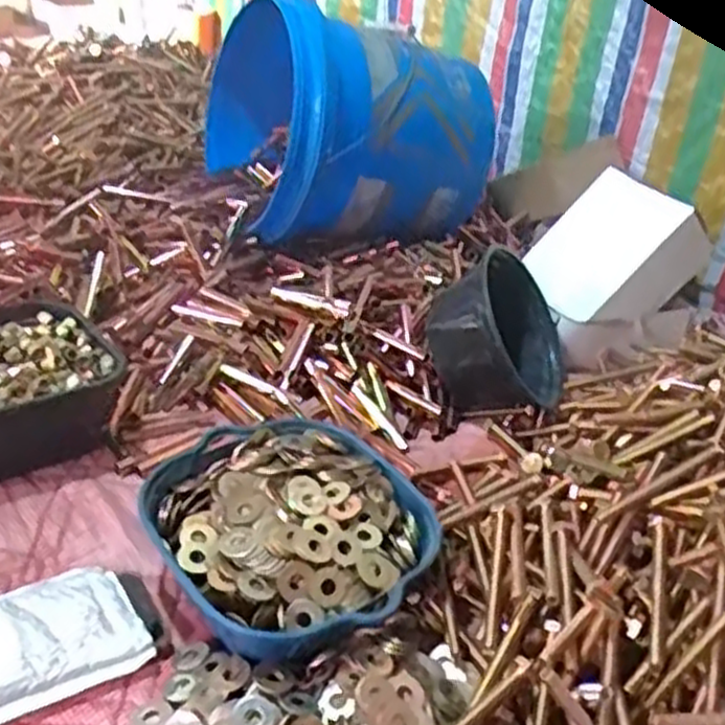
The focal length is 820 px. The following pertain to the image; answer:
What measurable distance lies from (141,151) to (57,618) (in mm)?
731

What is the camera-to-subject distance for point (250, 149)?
3.431 ft

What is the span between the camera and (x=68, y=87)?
4.036 ft

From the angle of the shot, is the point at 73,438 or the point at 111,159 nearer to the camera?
the point at 73,438

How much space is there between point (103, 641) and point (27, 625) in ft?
0.159

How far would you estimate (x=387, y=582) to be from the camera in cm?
53.9

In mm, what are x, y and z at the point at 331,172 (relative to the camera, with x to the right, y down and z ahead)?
(-33, -198, 847)

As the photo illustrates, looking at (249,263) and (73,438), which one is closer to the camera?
(73,438)

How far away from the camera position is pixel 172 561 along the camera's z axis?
529 millimetres

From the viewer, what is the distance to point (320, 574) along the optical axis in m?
0.525

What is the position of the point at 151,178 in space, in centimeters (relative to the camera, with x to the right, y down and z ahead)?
(-26.7, -23.3, 103.2)

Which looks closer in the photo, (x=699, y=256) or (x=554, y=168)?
(x=699, y=256)

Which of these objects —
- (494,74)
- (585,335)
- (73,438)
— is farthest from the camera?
(494,74)

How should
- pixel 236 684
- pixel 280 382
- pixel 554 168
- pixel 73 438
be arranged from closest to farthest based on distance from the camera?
pixel 236 684 < pixel 73 438 < pixel 280 382 < pixel 554 168

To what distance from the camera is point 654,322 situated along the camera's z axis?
889mm

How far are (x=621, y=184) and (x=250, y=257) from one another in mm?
415

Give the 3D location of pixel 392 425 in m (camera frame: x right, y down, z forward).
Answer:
(0.029, 0.061, 0.787)

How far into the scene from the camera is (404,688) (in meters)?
0.505

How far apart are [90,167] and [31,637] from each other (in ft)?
2.195

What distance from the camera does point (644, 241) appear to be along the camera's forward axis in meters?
0.859

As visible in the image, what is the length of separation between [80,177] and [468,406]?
1.896 ft

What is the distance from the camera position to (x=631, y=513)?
1.876 feet

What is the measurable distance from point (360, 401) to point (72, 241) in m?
0.393
